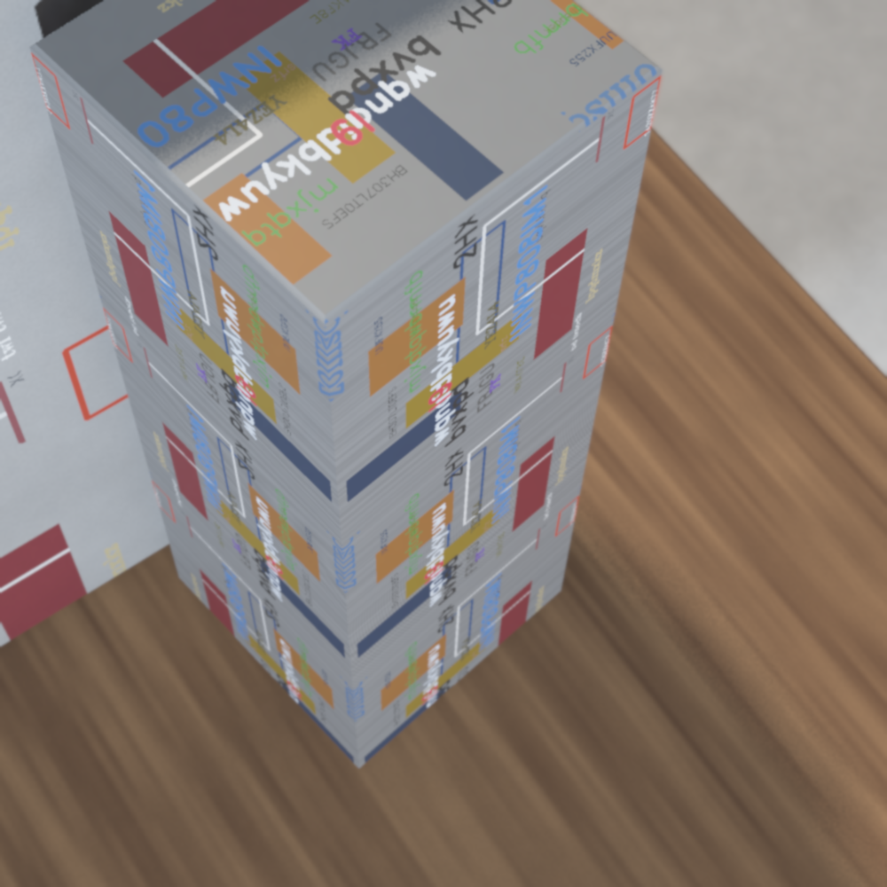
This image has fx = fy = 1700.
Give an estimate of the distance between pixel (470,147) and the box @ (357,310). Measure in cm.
3.3

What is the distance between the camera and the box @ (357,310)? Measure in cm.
25.2

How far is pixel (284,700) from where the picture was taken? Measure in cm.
43.6

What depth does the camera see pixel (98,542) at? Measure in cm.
43.1

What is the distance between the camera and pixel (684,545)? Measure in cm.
46.0

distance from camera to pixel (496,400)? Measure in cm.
32.0

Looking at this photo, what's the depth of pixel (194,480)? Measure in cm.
36.9

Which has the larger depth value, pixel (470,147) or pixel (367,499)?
pixel (367,499)

